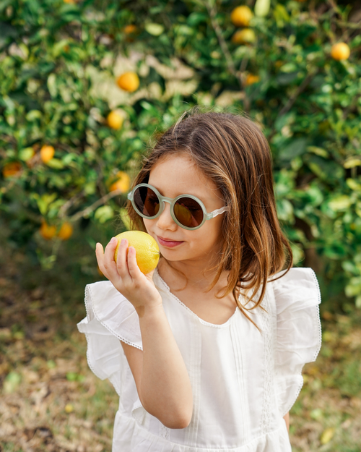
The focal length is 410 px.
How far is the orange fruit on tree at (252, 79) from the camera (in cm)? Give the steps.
Endpoints: (245, 79), (259, 79)
True span ≈ 7.9 cm
Span in the image = 259 - 245 = 14 px
Depth = focal length × true span / span in the image = 410 × 7.9 / 14 = 231.4 cm
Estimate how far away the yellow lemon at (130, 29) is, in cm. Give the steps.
Endpoints: (123, 29), (137, 29)
True span ≈ 7.2 cm
Span in the image = 137 - 123 = 14 px
Depth = focal length × true span / span in the image = 410 × 7.2 / 14 = 210.9 cm
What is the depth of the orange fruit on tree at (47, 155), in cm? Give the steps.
Endpoints: (47, 144), (47, 163)
True span ≈ 8.7 cm
Span in the image = 163 - 144 = 19 px
Depth = focal length × true span / span in the image = 410 × 8.7 / 19 = 187.7 cm
